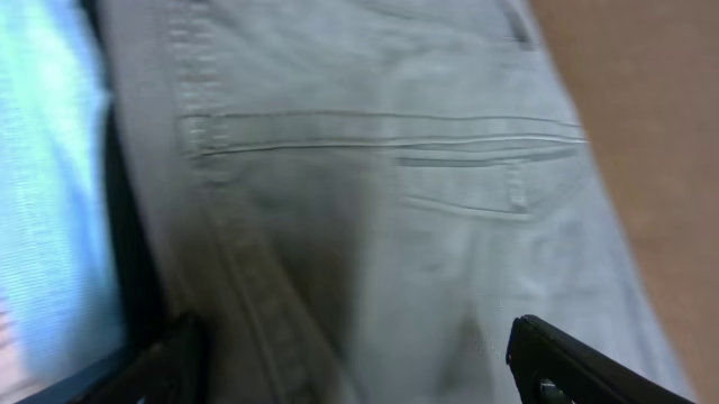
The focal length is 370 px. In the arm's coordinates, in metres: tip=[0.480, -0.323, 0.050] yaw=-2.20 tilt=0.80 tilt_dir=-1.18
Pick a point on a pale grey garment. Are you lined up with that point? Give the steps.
Pale grey garment: at (285, 161)
Spot straight below the gripper: (333, 328)
Error right in the image ~ -0.016 m
Error up in the image ~ 0.050 m
Image right, in the arm's axes = (cos(yaw), sin(yaw)) = (cos(-2.20), sin(-2.20)) = (-0.589, -0.808)
Image up, in the arm's axes = (-sin(yaw), cos(yaw)) = (0.808, -0.589)
Move = error right * image right + error up * image up = -0.016 * (-0.589, -0.808) + 0.050 * (0.808, -0.589) = (0.050, -0.017) m
New position = tip + move = (0.480, -0.323) + (0.050, -0.017) = (0.530, -0.340) m
Distance to move = sqrt(0.050**2 + (-0.017)**2) = 0.053 m
Lined up (within 0.02 m)? 0.053 >= 0.02, so no
